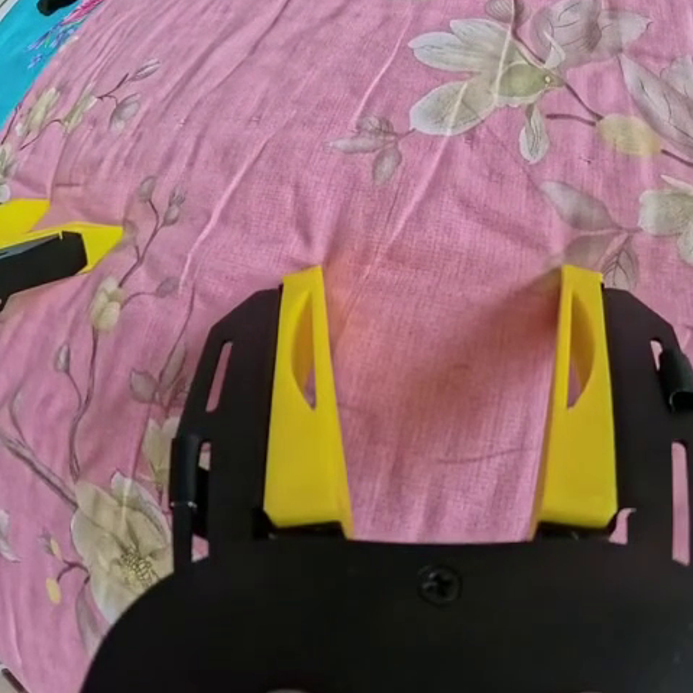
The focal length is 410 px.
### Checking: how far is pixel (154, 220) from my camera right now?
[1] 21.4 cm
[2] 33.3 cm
[1]

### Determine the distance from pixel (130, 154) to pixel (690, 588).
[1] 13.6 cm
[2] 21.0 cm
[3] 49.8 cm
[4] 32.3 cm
[4]

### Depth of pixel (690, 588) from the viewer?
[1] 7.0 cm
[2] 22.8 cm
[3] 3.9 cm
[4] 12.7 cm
[3]

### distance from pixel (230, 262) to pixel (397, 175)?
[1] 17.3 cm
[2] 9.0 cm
[2]

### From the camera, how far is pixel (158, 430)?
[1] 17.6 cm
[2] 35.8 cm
[1]

